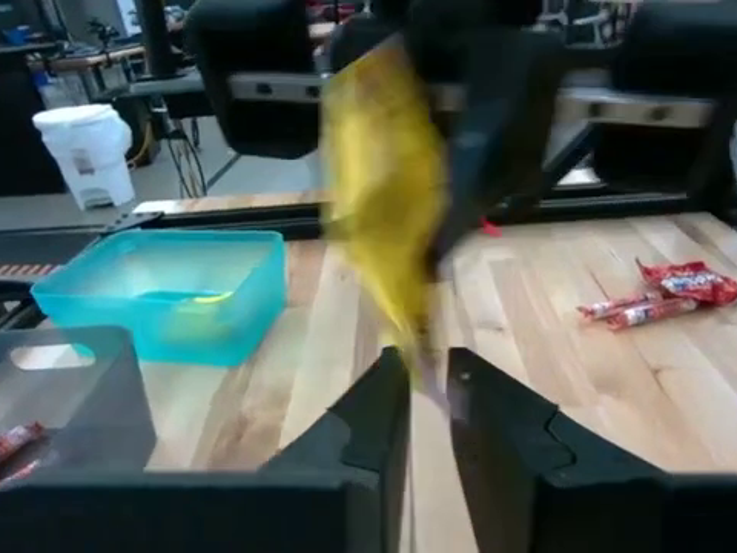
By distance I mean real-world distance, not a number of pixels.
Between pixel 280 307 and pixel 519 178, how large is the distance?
345 millimetres

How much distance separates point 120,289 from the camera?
1.621ft

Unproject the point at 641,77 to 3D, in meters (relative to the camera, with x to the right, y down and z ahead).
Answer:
(0.087, -0.063, 0.155)

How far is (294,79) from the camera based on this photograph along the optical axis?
181 mm

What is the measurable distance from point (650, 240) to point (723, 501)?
0.56 meters

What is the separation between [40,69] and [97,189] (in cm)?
101.8

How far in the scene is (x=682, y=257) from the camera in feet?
1.58

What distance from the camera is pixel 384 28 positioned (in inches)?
6.12

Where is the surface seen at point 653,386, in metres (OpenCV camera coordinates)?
(0.198, 0.076, 0.337)

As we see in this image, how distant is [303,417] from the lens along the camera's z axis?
1.141 feet

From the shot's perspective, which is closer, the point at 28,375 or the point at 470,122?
the point at 470,122

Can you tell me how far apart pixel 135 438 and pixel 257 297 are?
14.4 cm

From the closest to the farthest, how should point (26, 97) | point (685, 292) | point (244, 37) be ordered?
point (244, 37) → point (685, 292) → point (26, 97)

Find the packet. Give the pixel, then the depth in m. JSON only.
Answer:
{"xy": [380, 201], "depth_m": 0.090}

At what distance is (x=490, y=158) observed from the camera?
132 mm

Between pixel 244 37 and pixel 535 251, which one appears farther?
pixel 535 251

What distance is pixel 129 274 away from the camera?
1.665 ft

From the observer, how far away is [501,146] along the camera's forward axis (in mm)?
136
